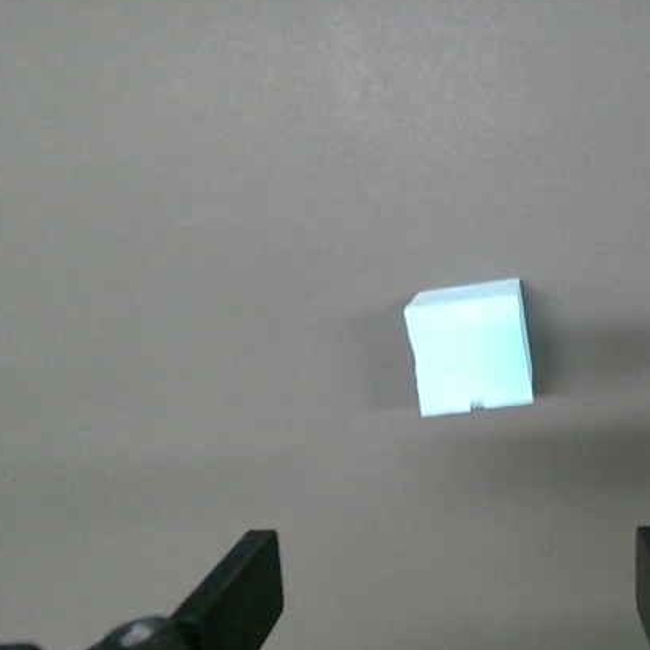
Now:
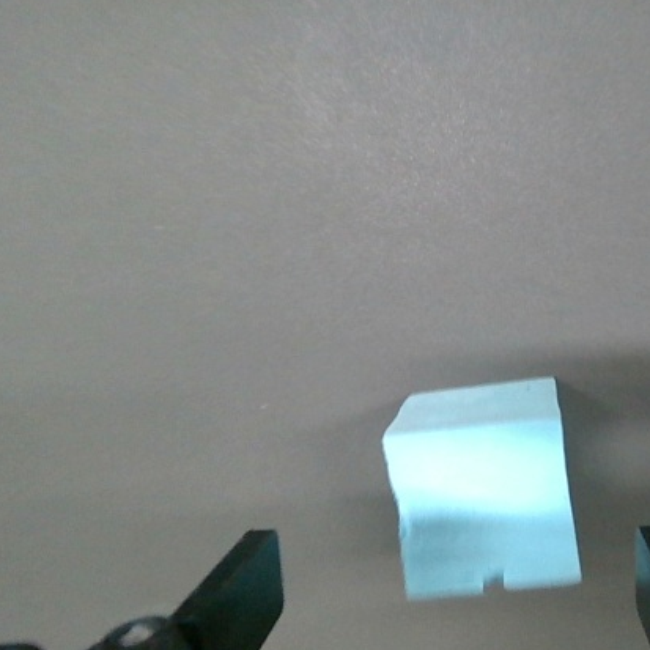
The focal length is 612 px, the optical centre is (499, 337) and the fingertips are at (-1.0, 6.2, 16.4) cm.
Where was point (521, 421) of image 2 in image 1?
[494, 297]
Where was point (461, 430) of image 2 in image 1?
[454, 303]
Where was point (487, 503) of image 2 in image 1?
[473, 368]
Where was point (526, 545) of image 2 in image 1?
[498, 384]
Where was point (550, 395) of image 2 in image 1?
[514, 286]
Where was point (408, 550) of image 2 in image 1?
[421, 383]
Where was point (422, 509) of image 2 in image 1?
[431, 357]
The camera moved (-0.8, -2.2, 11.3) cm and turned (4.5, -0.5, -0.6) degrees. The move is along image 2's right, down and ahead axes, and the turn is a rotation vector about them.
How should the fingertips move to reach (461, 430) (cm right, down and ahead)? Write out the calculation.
Match in image 1: (454, 303)
Lens distortion: small
With the camera's turn undone = (454, 303) rotated by (-4.5, 0.5, 0.6) degrees = (460, 351)
Parallax in y = 351 - 430 = -79 px
Pixels from centre = 351 - 337 = 14 px
Depth = (focal length * move down - pixels from centre * move ahead) / parallax = (612 * (-2.2) - 14 * 11.3) / (-79) = (-1346.4 - 158.2) / (-79) = -1504.6 / (-79) = 19.0 cm
Right of the camera = (x - centre x) * depth / focal length = (461 - 499) * 19.0 / 612 = -1.2 cm
Down from the camera = (y - centre y) * depth / focal length = (430 - 337) * 19.0 / 612 = 2.9 cm
From the fingertips = (right, down, depth) - fingertips = (-1.2, 2.9, 19.0) - (-1.0, 6.2, 16.4) = (-0.2, -3.3, 2.6) cm
If I closed now, would that point be between the fingertips? no
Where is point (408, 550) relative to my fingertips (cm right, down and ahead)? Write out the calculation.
Match in image 1: (421, 383)
Lens distortion: small
With the camera's turn undone = (421, 383) rotated by (-4.5, 0.5, 0.6) degrees = (425, 431)
Parallax in y = 431 - 550 = -119 px
Pixels from centre = 431 - 337 = 94 px
Depth = (focal length * move down - pixels from centre * move ahead) / parallax = (612 * (-2.2) - 94 * 11.3) / (-119) = (-1346.4 - 1062.2) / (-119) = -2408.6 / (-119) = 20.2 cm
Right of the camera = (x - centre x) * depth / focal length = (408 - 499) * 20.2 / 612 = -3.0 cm
Down from the camera = (y - centre y) * depth / focal length = (550 - 337) * 20.2 / 612 = 7.0 cm
From the fingertips = (right, down, depth) - fingertips = (-3.0, 7.0, 20.2) - (-1.0, 6.2, 16.4) = (-2.0, 0.8, 3.8) cm
If I closed now, would that point be between the fingertips? no
